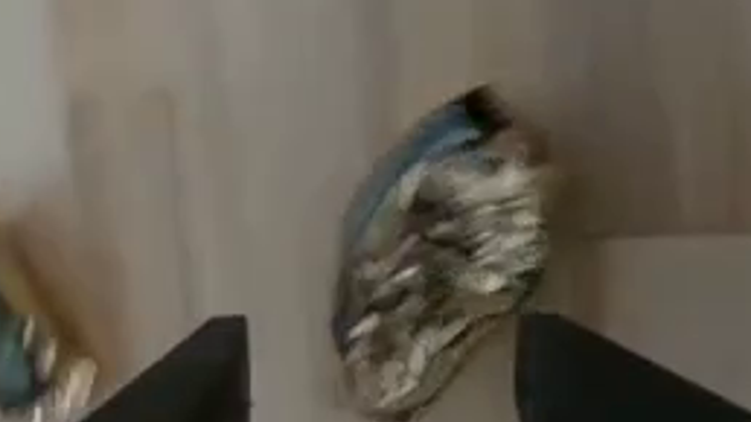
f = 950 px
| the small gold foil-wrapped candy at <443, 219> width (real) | 2.7 centimetres. |
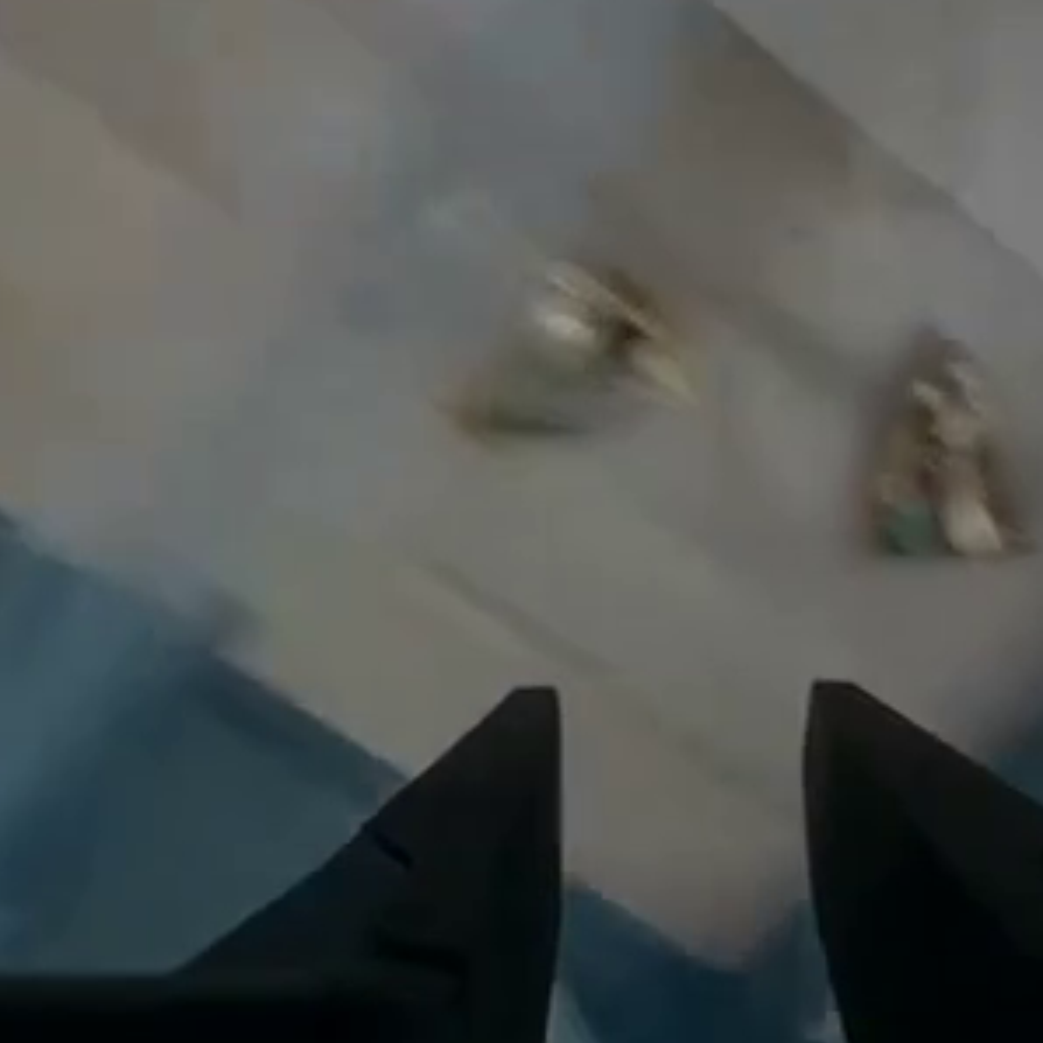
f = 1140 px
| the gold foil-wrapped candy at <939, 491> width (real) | 2.6 centimetres. |
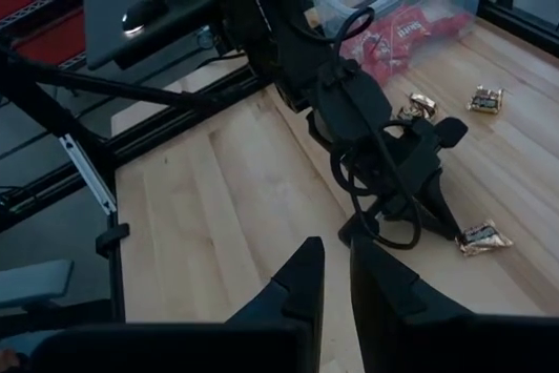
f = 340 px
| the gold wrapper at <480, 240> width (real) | 2.8 centimetres. |
